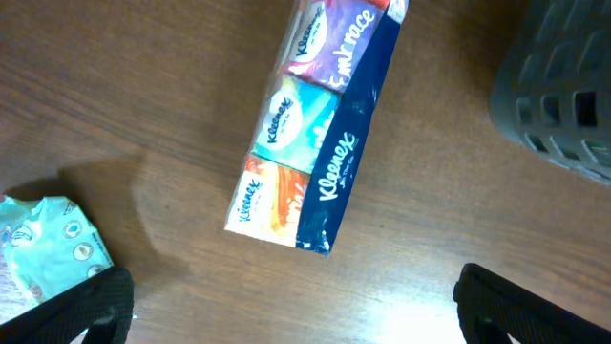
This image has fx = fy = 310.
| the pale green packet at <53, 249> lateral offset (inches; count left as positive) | 6.7 |
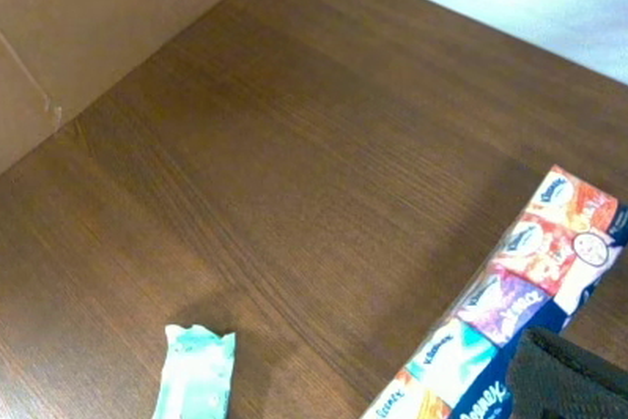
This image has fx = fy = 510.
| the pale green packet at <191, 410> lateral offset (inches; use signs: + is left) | 2.1 |
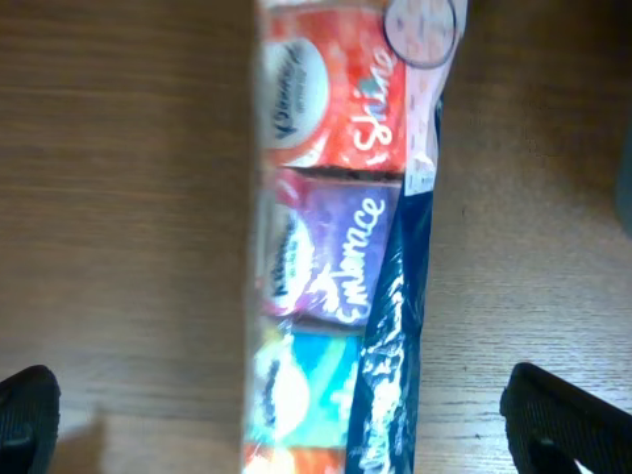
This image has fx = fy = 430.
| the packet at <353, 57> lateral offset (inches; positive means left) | -0.7 |
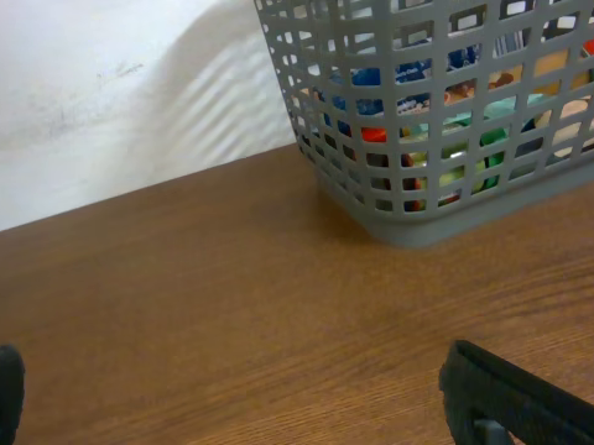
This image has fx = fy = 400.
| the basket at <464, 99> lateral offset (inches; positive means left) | -5.9 |
